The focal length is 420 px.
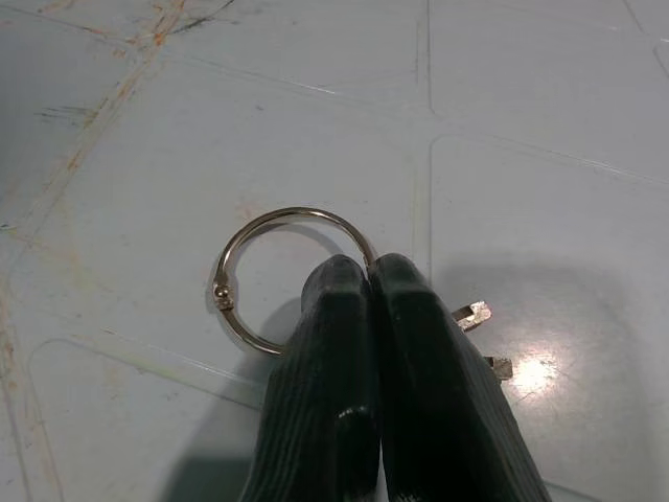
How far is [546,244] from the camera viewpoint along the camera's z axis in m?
0.131

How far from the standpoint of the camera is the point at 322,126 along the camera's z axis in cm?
15.2

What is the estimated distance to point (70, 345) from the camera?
10.4 centimetres

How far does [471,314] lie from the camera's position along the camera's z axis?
116 millimetres

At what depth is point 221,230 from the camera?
4.82 inches

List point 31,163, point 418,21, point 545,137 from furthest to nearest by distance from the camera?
point 418,21 → point 545,137 → point 31,163

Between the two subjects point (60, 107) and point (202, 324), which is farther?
point (60, 107)

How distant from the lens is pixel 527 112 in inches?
6.63

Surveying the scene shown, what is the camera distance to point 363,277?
96mm

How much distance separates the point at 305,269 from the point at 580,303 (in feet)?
0.256

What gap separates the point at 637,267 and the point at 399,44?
0.419 feet

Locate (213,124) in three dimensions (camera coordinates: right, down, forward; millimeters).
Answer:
(-42, -42, 148)

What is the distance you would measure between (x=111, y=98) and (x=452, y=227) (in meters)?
0.126

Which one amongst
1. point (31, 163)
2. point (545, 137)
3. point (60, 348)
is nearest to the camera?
point (60, 348)

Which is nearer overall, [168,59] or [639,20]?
[168,59]

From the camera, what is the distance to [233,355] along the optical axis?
0.348 ft

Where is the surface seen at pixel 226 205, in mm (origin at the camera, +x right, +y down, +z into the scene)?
(-32, -12, 128)

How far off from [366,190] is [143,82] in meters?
0.094

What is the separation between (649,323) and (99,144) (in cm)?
17.4

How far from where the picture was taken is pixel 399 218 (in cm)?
13.1

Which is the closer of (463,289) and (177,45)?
(463,289)

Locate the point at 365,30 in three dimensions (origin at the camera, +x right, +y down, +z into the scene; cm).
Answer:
(1.4, -9.6, 19.0)

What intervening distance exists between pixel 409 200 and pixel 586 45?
14.3 cm
